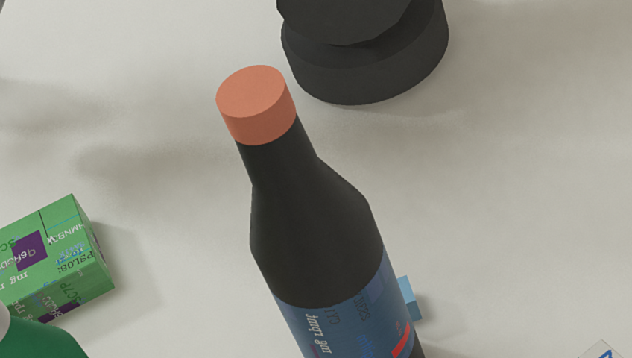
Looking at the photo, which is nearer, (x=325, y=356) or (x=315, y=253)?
(x=315, y=253)

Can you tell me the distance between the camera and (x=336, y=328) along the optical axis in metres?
0.556

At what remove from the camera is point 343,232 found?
52.3 centimetres

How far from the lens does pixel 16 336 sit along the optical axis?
51.8cm

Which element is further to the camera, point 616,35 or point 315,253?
point 616,35

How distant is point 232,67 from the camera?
852mm

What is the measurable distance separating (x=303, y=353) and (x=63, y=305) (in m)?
0.206

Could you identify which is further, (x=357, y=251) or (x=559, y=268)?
(x=559, y=268)

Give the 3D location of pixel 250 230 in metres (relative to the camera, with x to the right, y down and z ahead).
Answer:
(-0.030, 0.024, 0.540)

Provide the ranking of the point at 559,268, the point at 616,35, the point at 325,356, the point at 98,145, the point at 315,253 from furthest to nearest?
the point at 98,145 → the point at 616,35 → the point at 559,268 → the point at 325,356 → the point at 315,253

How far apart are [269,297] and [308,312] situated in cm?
15.8

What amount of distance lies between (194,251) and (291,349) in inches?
4.25

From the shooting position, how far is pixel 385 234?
711mm

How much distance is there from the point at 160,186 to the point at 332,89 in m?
0.134

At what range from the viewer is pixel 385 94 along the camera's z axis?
2.553ft

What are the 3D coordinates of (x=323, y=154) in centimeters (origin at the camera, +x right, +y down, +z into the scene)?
(0.5, -1.7, 77.0)

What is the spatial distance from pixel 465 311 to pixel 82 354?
0.738 ft

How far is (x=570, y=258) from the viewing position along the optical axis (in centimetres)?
66.4

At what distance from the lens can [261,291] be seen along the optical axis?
0.709 m

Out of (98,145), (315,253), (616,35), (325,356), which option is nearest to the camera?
(315,253)

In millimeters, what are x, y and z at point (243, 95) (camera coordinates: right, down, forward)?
(-30, -34, 478)

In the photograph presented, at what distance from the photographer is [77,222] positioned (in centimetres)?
74.6

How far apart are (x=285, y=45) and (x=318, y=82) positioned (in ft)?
0.128
